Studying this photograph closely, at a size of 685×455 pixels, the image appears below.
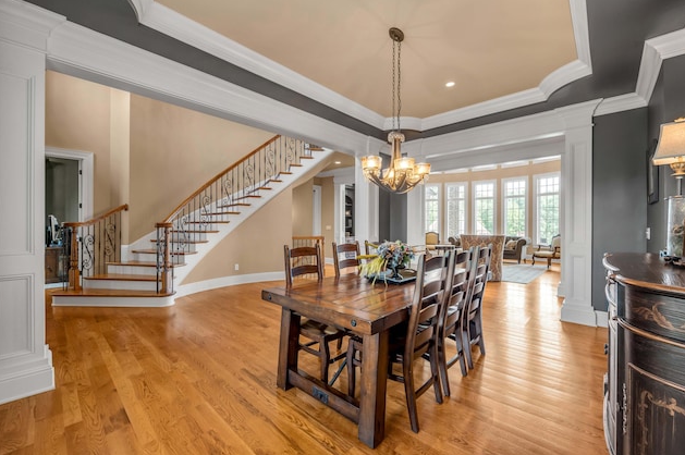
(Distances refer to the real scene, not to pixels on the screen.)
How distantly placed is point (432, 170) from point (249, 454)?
698 cm

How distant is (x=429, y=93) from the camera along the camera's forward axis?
3.86 meters

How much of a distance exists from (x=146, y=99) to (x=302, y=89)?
380cm

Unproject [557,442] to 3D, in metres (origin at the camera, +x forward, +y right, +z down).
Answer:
(1.70, 1.20, 1.20)

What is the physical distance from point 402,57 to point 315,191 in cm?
691

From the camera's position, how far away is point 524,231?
10.4 m

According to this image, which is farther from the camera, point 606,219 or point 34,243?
point 606,219

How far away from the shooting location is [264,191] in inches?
247

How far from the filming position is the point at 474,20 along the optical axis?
248cm

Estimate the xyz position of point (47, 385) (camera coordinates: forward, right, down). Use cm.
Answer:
(220, -213, 115)

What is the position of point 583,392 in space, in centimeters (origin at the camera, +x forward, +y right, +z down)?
(221, 175, 120)

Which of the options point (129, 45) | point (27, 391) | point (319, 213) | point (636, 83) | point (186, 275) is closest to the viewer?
point (27, 391)

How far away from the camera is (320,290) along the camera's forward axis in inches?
89.4

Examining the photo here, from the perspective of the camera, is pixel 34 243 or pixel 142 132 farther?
pixel 142 132

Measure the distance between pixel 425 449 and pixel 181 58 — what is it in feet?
11.7

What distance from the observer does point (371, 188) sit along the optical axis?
527 cm

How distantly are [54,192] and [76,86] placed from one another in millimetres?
2746

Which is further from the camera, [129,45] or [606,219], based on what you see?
[606,219]

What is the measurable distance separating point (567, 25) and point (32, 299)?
15.3 ft

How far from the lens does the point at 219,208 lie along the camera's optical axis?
658 cm

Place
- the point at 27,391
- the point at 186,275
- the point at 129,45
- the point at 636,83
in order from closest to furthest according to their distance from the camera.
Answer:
the point at 27,391 < the point at 129,45 < the point at 636,83 < the point at 186,275

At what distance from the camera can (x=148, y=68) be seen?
8.80ft

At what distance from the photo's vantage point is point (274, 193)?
6233mm
